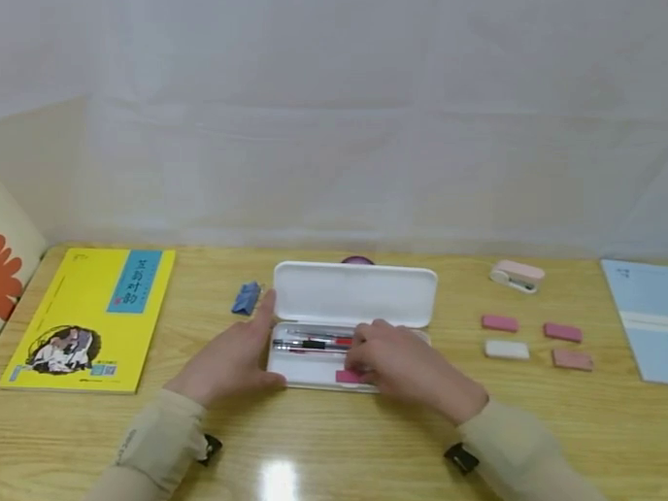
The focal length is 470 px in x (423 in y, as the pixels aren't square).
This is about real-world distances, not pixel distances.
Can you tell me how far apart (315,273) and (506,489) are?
0.311 meters

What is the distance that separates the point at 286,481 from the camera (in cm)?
49.8

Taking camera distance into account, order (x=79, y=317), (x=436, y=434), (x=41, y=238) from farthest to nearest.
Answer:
(x=41, y=238) → (x=79, y=317) → (x=436, y=434)

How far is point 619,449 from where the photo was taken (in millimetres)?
554

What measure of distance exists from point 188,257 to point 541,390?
0.508 m

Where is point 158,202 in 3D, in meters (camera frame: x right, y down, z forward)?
(-0.246, -0.074, 0.644)

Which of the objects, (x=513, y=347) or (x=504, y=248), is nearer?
(x=513, y=347)

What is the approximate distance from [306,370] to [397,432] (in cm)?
12.8

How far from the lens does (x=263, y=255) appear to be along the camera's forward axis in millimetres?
708

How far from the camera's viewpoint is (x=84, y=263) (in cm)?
66.3

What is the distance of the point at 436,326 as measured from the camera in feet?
2.138

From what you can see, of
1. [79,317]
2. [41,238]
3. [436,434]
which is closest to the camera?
[436,434]

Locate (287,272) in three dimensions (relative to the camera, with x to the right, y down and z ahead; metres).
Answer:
(-0.059, 0.030, 0.593)

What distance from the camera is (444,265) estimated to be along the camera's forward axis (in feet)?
2.372

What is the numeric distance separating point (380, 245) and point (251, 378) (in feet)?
1.025

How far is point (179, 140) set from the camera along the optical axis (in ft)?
1.899

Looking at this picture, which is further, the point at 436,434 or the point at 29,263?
the point at 29,263

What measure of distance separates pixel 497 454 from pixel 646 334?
35.6 cm

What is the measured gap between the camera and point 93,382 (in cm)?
54.1

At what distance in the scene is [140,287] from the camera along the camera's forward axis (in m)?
0.640

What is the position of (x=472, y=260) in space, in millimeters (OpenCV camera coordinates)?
(206, 16, 729)

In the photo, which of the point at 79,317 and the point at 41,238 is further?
the point at 41,238

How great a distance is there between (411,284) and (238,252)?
0.264 m
